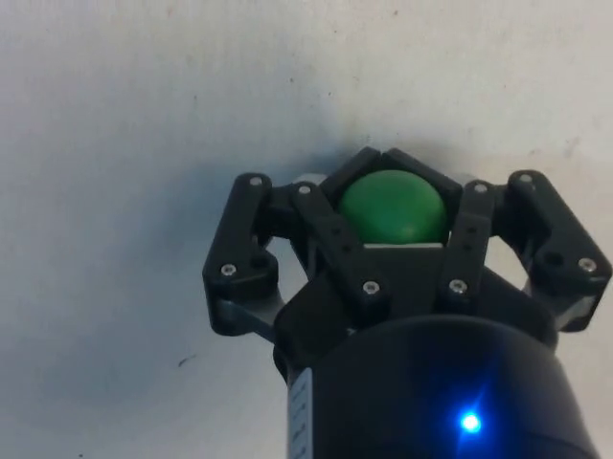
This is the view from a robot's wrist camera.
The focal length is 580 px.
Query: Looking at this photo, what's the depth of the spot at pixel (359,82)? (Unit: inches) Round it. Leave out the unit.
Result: 9
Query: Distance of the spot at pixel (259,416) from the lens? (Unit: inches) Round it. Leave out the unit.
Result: 15
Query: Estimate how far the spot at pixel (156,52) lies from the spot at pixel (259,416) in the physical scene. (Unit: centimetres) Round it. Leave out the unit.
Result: 25
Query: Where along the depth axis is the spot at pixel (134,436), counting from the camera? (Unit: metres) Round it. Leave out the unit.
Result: 0.40
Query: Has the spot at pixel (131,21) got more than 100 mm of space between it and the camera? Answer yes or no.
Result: Yes
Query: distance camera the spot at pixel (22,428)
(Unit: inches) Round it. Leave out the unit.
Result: 15
